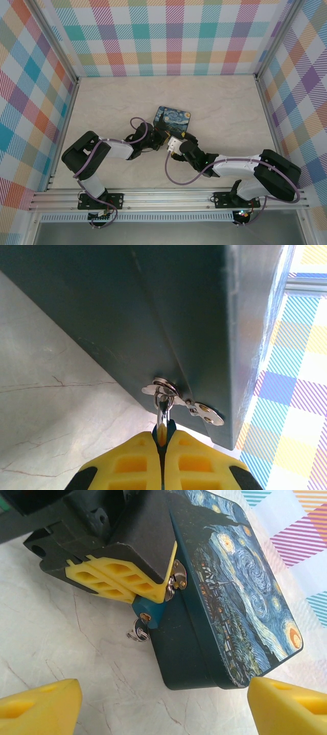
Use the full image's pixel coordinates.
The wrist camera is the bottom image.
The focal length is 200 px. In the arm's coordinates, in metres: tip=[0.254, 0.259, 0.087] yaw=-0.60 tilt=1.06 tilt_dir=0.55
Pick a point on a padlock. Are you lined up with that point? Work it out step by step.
Padlock: at (148, 611)
Spot straight below the gripper: (104, 697)
Gap right in the image ~ 0.001 m
Gap up in the image ~ 0.048 m
Image right, in the arm's axes = (cos(yaw), sin(yaw)) = (cos(-0.60), sin(-0.60)) = (0.825, -0.565)
Image up, in the arm's axes = (-sin(yaw), cos(yaw)) = (0.565, 0.825)
Move = gap right * image right + gap up * image up = 0.001 * (0.825, -0.565) + 0.048 * (0.565, 0.825) = (0.028, 0.039) m
New position = tip + move = (0.254, 0.259) + (0.028, 0.039) = (0.282, 0.298) m
Distance to move = sqrt(0.028**2 + 0.039**2) = 0.048 m
Lined up (within 0.02 m)? 0.048 >= 0.02, so no
